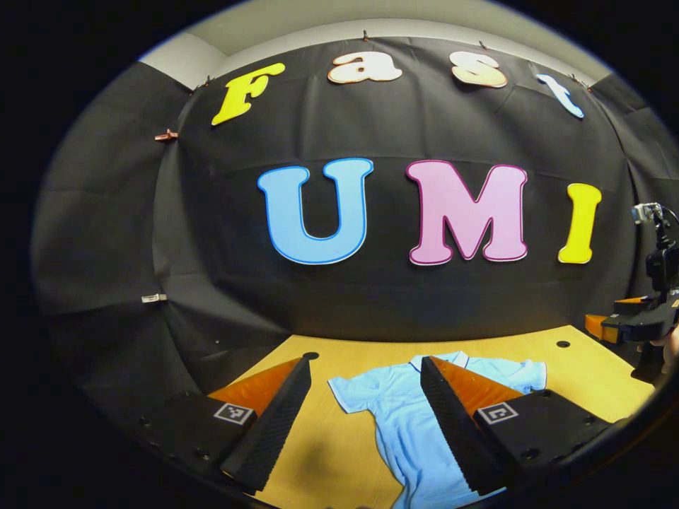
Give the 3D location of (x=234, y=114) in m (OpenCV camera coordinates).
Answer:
(-0.403, -0.577, 0.611)

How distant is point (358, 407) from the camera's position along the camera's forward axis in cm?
38.0

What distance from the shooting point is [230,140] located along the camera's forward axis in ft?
2.036

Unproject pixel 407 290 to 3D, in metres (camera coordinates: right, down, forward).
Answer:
(0.188, 0.114, 0.605)

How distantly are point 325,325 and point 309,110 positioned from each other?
772 millimetres

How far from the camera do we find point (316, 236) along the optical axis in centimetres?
61.0

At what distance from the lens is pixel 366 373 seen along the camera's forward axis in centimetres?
51.4

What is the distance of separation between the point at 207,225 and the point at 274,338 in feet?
1.705

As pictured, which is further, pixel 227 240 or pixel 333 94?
pixel 227 240

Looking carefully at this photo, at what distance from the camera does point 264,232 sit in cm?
64.7

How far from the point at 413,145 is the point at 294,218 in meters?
0.389

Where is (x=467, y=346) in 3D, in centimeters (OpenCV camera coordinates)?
(39.0, 32.6, 56.3)

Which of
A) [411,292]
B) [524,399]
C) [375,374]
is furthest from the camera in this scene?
[411,292]

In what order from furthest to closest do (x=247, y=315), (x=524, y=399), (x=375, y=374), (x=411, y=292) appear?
(x=247, y=315) > (x=411, y=292) > (x=375, y=374) > (x=524, y=399)

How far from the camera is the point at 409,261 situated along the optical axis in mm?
580

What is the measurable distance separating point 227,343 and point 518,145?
120.1cm

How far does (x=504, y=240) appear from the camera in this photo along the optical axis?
49.0cm

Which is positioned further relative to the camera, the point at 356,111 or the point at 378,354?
the point at 378,354

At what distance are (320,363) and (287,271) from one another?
0.324 m

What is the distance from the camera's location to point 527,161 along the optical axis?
16.50 inches

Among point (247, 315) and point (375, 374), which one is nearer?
point (375, 374)

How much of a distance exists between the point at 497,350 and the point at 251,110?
1198 mm

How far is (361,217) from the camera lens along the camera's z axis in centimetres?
57.1
